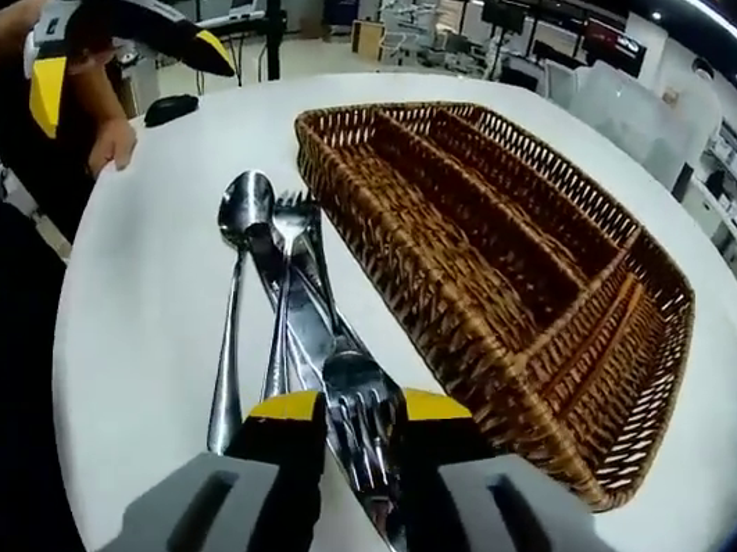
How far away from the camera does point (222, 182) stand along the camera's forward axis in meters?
0.24

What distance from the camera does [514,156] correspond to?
235mm

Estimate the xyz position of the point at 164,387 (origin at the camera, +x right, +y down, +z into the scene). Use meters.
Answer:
(-0.113, 0.065, 0.126)

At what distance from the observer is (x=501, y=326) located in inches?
6.70

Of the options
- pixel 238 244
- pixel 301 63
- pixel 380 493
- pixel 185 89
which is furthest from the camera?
pixel 301 63

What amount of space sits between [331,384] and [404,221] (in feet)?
0.45

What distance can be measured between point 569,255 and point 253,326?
25.5 centimetres

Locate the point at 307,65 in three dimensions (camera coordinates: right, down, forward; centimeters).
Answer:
(-82.9, -292.7, 326.7)

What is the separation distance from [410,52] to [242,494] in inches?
182.33

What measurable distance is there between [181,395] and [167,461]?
0.130ft

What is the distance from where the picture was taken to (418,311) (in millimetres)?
152

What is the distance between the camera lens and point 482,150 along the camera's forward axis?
0.27 m

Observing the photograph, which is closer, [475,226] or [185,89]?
[475,226]

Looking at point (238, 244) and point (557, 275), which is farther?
point (238, 244)

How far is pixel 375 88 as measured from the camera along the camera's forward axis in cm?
46.3

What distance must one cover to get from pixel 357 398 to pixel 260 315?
0.253 feet

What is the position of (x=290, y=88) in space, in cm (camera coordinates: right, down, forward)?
(-13.9, -34.0, 43.9)

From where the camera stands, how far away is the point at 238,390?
5.34 inches

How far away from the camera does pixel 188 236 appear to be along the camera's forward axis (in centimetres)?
19.8

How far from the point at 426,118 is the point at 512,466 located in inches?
13.39

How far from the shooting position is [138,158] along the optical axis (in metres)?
0.27

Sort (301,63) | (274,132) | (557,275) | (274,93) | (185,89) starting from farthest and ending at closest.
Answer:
(301,63), (185,89), (274,93), (274,132), (557,275)

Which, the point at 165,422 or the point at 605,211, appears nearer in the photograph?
the point at 165,422
